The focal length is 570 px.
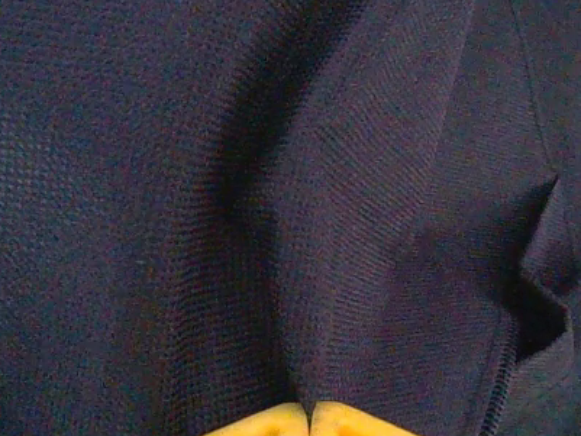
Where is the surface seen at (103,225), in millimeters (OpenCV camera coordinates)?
(-30, 1, 91)

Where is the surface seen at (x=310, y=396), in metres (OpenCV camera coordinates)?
(0.003, 0.030, 0.096)

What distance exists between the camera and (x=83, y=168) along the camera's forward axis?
0.089 m

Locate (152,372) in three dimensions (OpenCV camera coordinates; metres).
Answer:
(-0.023, 0.026, 0.094)

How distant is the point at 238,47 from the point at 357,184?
0.035 metres

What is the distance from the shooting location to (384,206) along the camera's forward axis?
12.1 centimetres

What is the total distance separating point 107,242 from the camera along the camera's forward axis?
92 mm

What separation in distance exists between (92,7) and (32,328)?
0.051 meters

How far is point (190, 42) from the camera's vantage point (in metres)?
0.093

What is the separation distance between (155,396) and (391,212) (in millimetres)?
61

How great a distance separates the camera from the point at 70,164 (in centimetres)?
8.9

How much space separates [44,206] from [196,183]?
0.024m

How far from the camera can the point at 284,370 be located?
9.7 centimetres

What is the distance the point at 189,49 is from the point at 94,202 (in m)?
0.029

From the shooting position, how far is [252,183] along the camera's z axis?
0.098 metres

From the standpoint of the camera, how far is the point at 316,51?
0.102 metres

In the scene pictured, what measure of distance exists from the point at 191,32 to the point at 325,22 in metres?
0.026

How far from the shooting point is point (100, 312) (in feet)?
0.303
